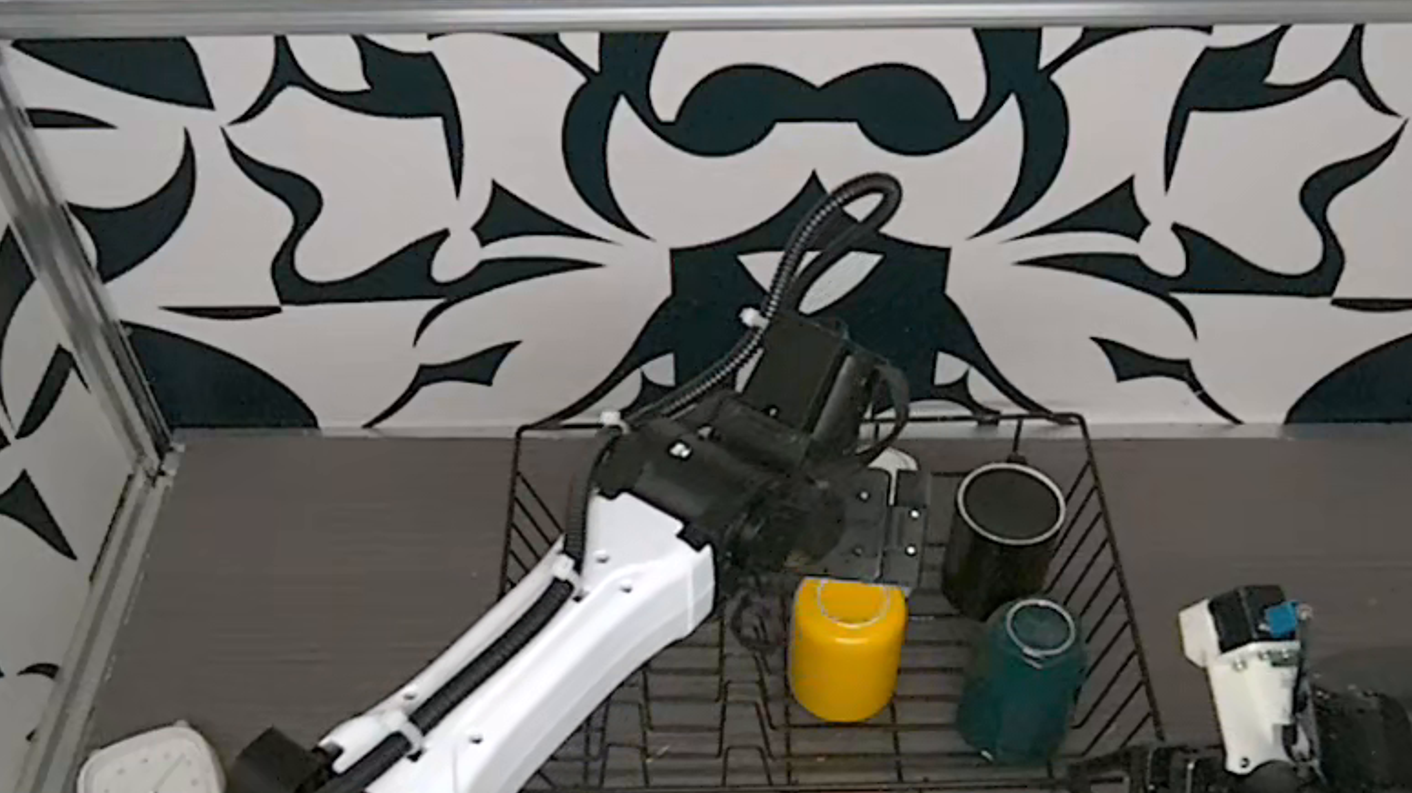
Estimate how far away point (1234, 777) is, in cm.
68.8
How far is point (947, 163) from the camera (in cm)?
107.7
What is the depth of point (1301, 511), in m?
1.24
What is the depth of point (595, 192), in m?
1.09
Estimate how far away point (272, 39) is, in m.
0.99
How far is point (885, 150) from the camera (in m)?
1.07
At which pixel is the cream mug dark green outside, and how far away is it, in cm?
(1029, 651), 92.1 cm
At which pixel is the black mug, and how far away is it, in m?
(1009, 518), 1.018 m
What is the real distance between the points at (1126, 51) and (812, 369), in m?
0.51
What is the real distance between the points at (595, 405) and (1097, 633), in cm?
51.0
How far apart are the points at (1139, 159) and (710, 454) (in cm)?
60.5
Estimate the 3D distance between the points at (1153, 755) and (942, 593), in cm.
41.9
